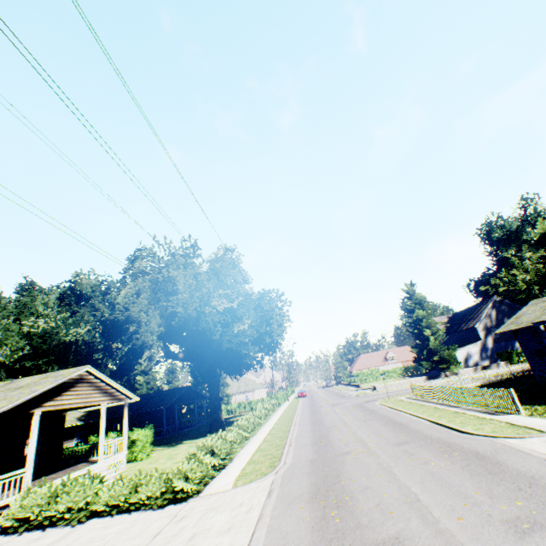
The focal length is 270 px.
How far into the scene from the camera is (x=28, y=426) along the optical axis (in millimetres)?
18188

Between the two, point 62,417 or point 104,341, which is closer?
point 62,417

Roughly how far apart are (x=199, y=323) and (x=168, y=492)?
1333cm

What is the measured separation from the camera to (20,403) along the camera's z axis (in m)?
13.2

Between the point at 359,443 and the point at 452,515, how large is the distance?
8.67m

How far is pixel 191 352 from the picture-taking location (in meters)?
29.5

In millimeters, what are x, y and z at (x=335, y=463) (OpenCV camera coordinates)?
(2762, 8398, 12023)

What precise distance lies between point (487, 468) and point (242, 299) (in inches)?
864

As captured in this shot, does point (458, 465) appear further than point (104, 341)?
No

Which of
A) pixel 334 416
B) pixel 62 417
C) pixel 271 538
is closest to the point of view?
pixel 271 538

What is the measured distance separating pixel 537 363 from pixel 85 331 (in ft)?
171

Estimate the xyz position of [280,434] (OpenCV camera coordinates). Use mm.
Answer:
(554, 12362, 20875)

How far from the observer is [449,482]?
27.3 feet

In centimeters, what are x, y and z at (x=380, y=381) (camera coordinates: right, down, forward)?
(2527, 2567, 6444)

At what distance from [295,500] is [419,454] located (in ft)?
18.6

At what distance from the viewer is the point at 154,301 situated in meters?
27.6

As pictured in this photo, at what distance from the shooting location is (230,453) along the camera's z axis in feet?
53.0

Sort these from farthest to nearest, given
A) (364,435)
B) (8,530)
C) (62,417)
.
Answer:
(62,417) → (364,435) → (8,530)

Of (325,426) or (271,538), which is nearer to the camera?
(271,538)

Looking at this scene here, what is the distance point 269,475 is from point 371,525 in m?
6.28

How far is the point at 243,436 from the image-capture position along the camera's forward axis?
19.5 m

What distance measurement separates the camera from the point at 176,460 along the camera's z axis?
19.3 meters

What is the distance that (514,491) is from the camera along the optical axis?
7121 mm
